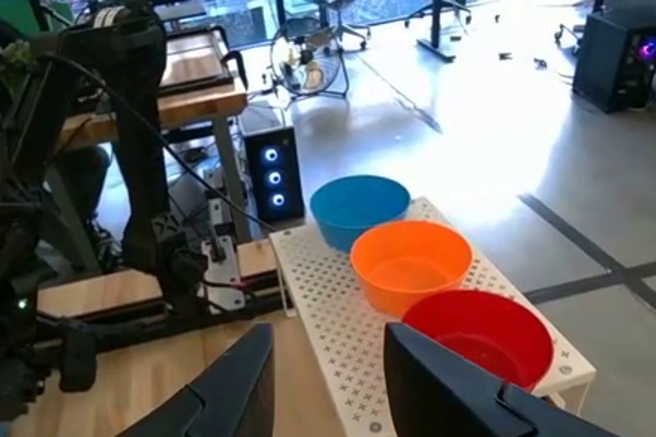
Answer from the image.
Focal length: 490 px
Left/right offset of the white perforated rack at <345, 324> with respect to the end effector, in cm? A rough figure will do.
Right 4 centimetres
Tell me which is closer to the gripper: the red bowl at <478, 322> or the orange bowl at <411, 255>.
The red bowl
What's the camera's distance to the white perforated rack, in cm? A rough figure will do.
49 centimetres
